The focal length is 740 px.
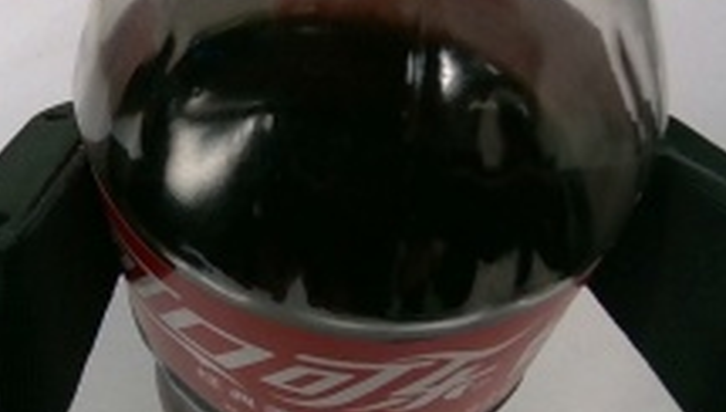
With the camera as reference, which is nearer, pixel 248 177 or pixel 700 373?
pixel 248 177

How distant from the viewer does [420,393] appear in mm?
85

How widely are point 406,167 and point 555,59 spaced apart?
1.9 centimetres

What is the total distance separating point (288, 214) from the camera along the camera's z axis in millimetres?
71

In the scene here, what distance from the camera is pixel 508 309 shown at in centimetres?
7.7

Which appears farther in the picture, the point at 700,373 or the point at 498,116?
the point at 700,373

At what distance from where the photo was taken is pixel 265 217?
71 mm

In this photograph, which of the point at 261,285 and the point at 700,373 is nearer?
the point at 261,285

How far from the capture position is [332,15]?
2.69 inches

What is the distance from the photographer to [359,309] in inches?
2.86

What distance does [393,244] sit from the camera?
0.235 feet

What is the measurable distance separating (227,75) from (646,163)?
0.161ft

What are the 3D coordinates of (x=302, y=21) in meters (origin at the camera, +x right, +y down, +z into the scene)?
(-0.006, -0.018, 0.069)

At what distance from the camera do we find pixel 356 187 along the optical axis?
70 mm

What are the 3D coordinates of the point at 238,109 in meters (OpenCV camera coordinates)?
(-0.012, -0.009, 0.070)

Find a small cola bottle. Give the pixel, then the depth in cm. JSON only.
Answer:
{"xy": [373, 177], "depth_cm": 7.0}

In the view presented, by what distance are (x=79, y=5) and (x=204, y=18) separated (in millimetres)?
230

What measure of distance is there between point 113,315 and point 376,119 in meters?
0.158
